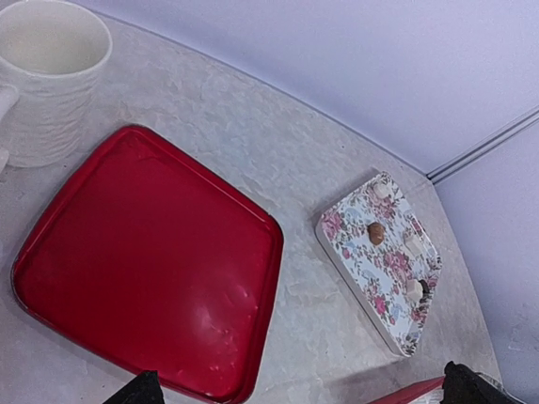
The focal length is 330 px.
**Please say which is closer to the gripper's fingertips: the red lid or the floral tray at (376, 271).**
the red lid

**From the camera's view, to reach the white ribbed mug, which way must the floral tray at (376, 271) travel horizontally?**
left

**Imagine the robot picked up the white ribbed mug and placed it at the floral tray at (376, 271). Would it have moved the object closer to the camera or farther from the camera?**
farther

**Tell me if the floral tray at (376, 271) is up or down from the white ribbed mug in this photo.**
down

